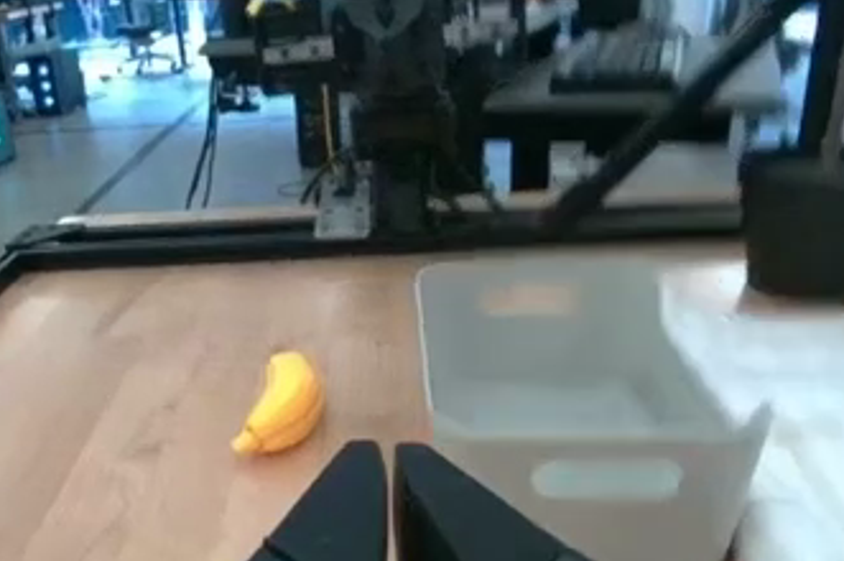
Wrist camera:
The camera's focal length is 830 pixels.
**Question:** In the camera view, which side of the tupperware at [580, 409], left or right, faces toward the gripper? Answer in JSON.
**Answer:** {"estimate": "left"}

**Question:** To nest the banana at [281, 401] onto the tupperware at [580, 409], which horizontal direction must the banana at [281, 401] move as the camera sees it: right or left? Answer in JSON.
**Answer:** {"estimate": "right"}

